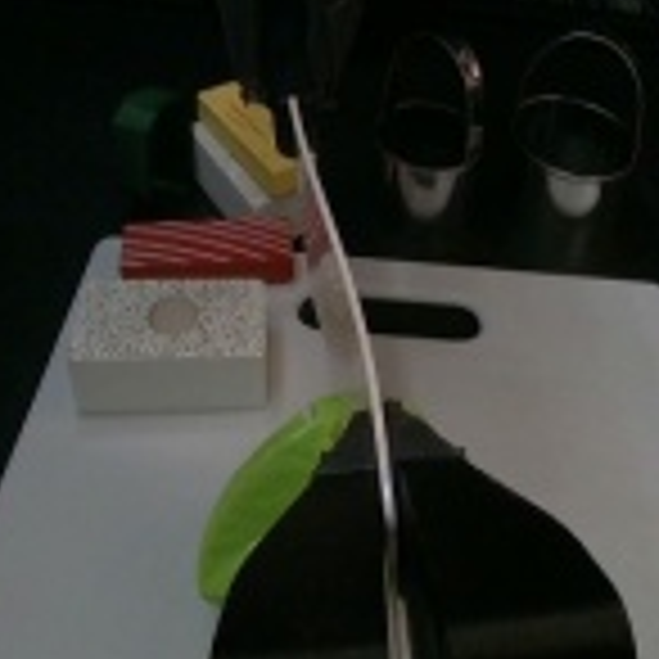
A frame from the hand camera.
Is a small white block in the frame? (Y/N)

Y.

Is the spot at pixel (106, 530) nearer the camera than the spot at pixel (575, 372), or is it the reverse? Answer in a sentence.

It's the spot at pixel (106, 530).

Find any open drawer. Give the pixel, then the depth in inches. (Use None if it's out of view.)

None

